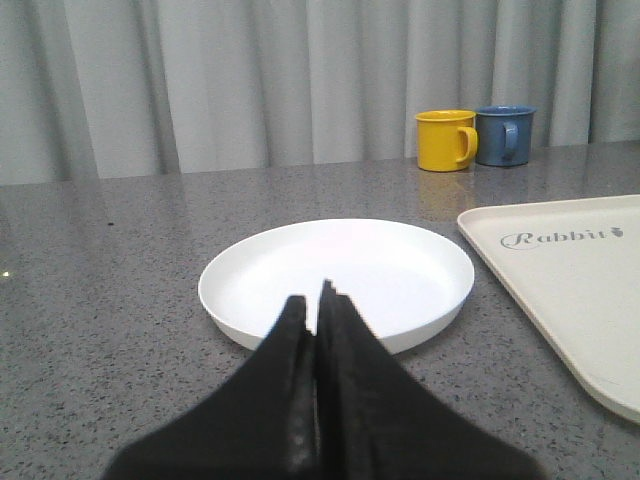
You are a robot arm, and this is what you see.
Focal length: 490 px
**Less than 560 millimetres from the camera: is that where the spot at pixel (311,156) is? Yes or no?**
no

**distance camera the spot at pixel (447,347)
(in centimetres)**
27.6 centimetres

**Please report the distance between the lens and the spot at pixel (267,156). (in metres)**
0.724 metres

